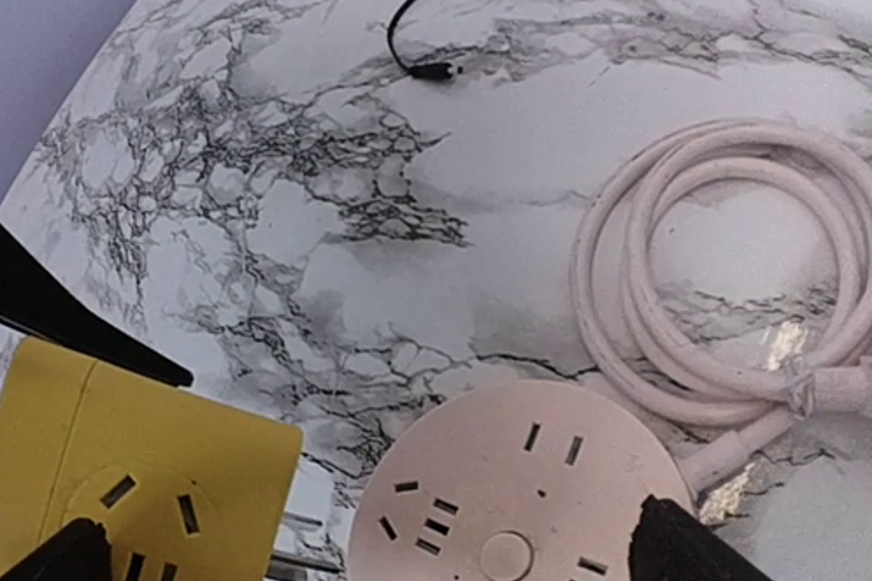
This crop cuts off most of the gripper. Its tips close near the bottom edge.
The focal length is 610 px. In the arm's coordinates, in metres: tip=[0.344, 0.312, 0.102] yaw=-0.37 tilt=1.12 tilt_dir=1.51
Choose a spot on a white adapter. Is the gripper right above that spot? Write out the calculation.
White adapter: at (499, 515)
Spot straight below the gripper: (497, 567)
Error right in the picture ≈ 0.001 m
Error up in the picture ≈ 0.014 m
Picture right, in the arm's axes = (cos(yaw), sin(yaw)) = (cos(-0.37), sin(-0.37)) = (0.932, -0.362)
Picture up, in the arm's axes = (-sin(yaw), cos(yaw)) = (0.362, 0.932)
Move = error right × picture right + error up × picture up = 0.001 × (0.932, -0.362) + 0.014 × (0.362, 0.932) = (0.006, 0.013) m
Goal = tip + move = (0.344, 0.312) + (0.006, 0.013) = (0.350, 0.325) m
Length of the move = √(0.006² + 0.013²) = 0.014 m
Lined up (within 0.02 m)? 0.014 < 0.02, so yes
